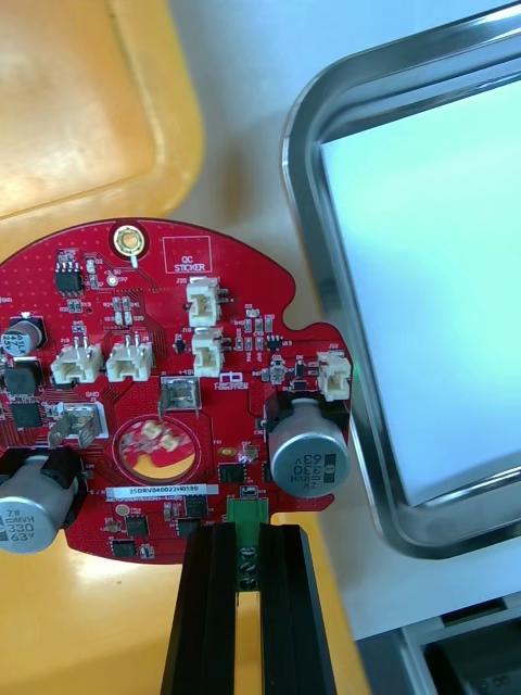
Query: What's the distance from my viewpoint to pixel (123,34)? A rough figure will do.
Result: About 13 cm.
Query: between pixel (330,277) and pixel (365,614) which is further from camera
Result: Pixel (365,614).
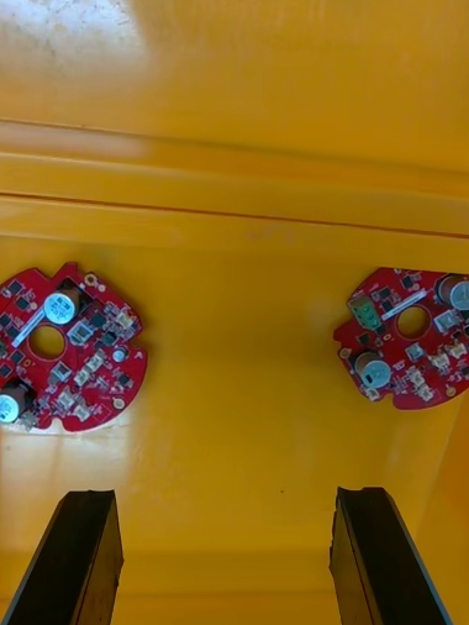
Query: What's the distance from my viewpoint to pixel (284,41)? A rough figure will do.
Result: About 22 cm.
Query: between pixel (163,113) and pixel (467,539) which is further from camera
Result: Pixel (467,539).
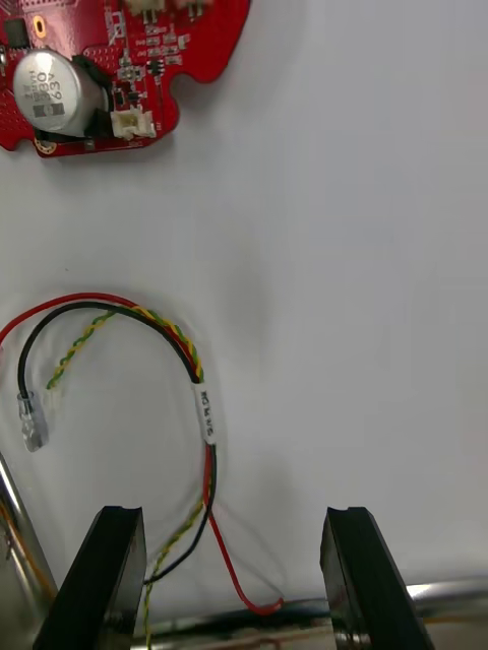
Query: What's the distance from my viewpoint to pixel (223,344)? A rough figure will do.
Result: About 13 cm.
